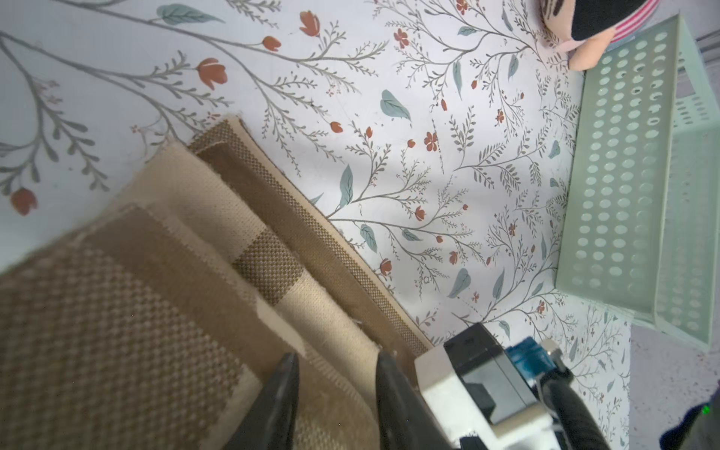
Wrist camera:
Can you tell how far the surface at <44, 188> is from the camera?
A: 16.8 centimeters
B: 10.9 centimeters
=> B
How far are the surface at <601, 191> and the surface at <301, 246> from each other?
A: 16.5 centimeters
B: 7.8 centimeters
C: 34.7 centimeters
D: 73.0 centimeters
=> C
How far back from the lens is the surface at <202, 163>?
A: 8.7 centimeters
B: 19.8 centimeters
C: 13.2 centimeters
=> C
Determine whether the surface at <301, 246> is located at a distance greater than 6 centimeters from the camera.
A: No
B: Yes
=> B
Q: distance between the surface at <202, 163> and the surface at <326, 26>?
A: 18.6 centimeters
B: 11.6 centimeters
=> B
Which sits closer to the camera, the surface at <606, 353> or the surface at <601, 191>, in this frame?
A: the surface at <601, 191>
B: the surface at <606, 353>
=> A
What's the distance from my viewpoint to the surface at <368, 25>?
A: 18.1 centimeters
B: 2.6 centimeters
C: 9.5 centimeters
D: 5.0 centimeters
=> A
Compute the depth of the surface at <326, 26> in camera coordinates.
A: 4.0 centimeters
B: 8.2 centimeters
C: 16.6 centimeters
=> C
